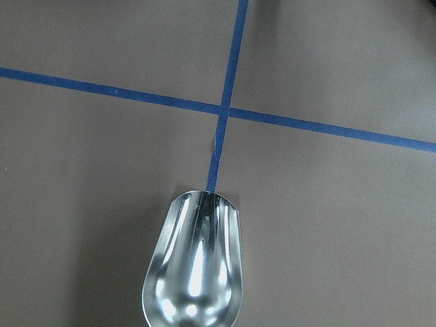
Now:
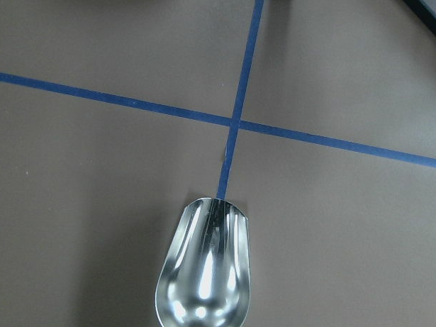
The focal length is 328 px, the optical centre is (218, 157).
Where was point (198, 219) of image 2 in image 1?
[186, 213]
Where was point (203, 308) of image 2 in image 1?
[194, 306]
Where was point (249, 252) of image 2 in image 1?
[241, 247]
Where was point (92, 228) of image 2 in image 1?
[77, 224]
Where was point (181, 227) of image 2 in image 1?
[169, 222]
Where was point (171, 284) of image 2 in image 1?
[159, 282]
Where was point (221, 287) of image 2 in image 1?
[212, 283]
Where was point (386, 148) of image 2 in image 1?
[386, 134]
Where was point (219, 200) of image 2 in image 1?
[208, 193]
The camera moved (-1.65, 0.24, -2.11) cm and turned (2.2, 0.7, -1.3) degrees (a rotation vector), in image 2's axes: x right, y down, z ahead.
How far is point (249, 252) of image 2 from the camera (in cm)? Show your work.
Match in image 1: (241, 247)
Lens distortion: small
Without the rotation = (241, 247) rotated by (-2.2, -0.7, 1.3) degrees = (235, 261)
Disparity in x = 235 − 249 = -14 px
Pixels from centre = 235 − 218 = 17 px
Depth = (focal length × move right − pixels from centre × move ahead) ÷ disparity = (328 × (-1.65) − 17 × (-2.11)) ÷ (-14) = (-541.2 − (-35.87)) ÷ (-14) = -505.33 ÷ (-14) = 36.1 cm
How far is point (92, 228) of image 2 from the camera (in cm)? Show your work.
Match in image 1: (77, 224)
Lens distortion: small
Without the rotation = (77, 224) rotated by (-2.2, -0.7, 1.3) degrees = (69, 234)
Disparity in x = 69 − 92 = -23 px
Pixels from centre = 69 − 218 = -149 px
Depth = (focal length × move right − pixels from centre × move ahead) ÷ disparity = (328 × (-1.65) − (-149) × (-2.11)) ÷ (-23) = (-541.2 − 314.39) ÷ (-23) = -855.59 ÷ (-23) = 37.2 cm
